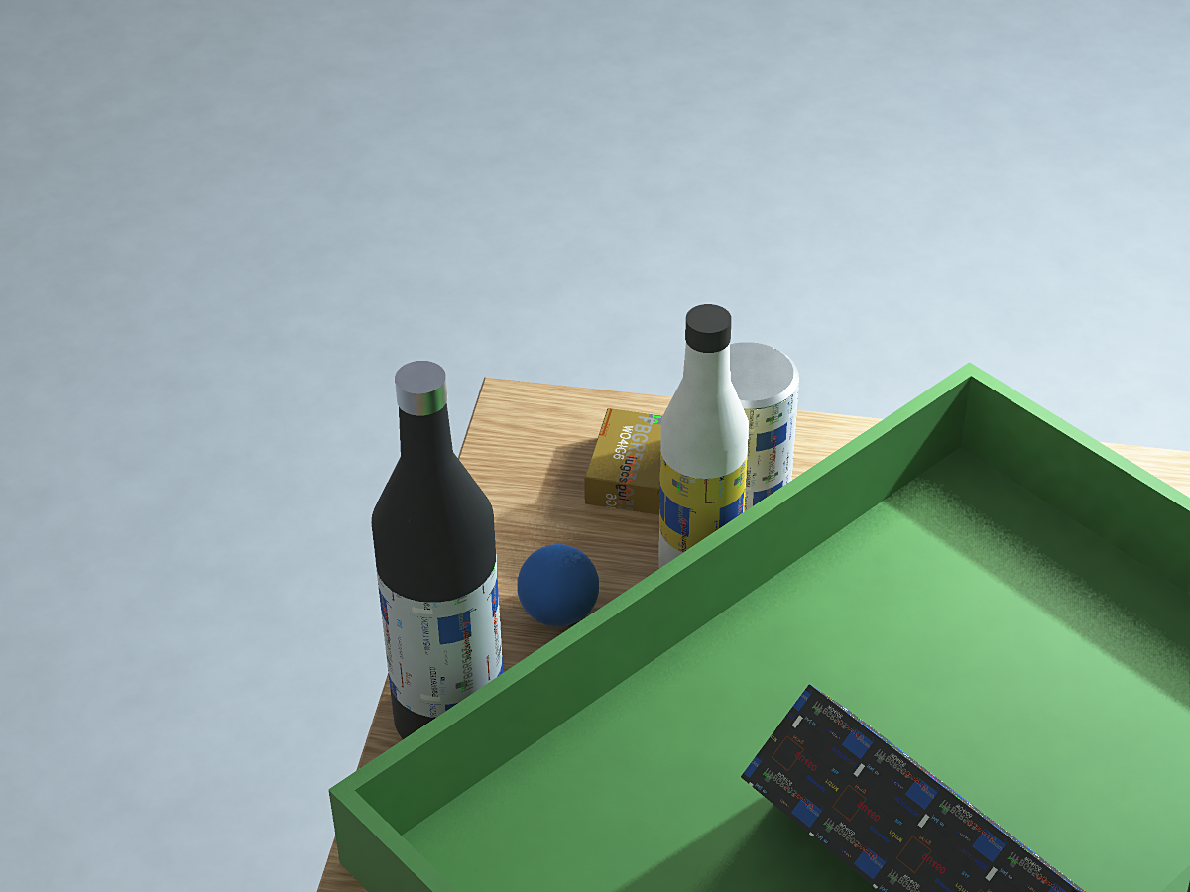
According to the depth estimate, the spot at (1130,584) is 150 centimetres from the camera.
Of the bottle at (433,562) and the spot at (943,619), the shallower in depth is the bottle at (433,562).
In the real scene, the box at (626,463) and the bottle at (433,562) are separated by 32 centimetres, point to point.
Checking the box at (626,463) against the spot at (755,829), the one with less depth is the spot at (755,829).
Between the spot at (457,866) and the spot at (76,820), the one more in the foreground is the spot at (457,866).
